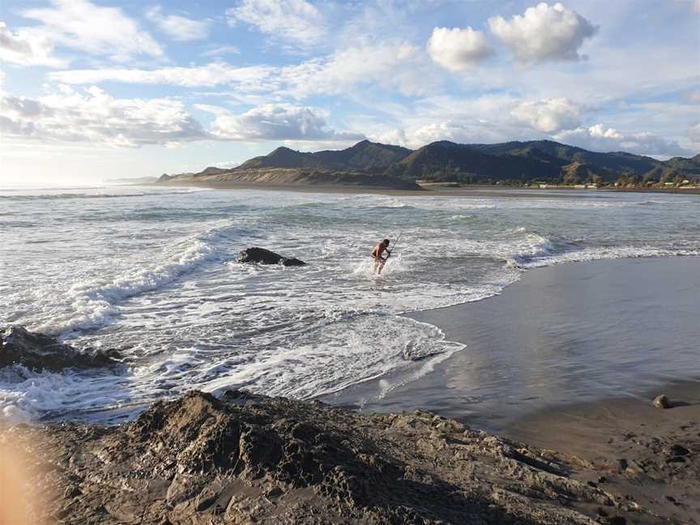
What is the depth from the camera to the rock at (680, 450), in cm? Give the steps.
Edges: (669, 449), (688, 450)
True size across the view ~ 17.2 cm
Size in pixels = sqrt((688 - 669)**2 + (450 - 449)**2) = 19 px
Focal length ~ 500 px
Distance from the camera = focal length * true size / size in pixels = 500 * 17.2 / 19 = 452.6 cm
